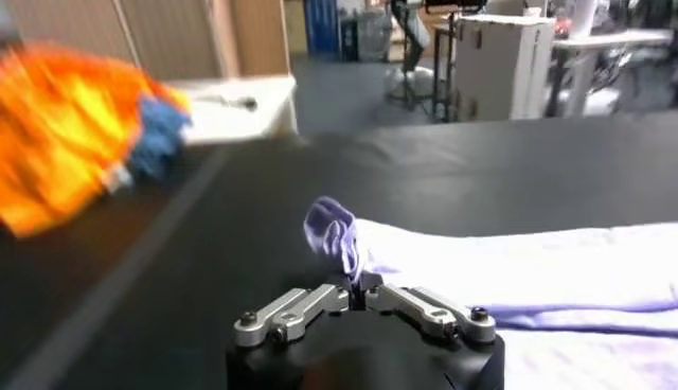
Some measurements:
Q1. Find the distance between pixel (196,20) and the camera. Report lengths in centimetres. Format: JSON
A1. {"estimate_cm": 166}

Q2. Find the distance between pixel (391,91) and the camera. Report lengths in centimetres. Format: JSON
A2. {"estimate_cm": 380}

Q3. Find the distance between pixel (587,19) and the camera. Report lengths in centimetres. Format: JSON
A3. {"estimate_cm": 123}

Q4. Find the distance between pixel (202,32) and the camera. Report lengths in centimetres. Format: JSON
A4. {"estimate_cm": 169}

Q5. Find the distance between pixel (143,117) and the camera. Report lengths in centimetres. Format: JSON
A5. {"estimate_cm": 55}

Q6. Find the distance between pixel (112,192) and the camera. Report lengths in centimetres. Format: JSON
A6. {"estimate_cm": 49}

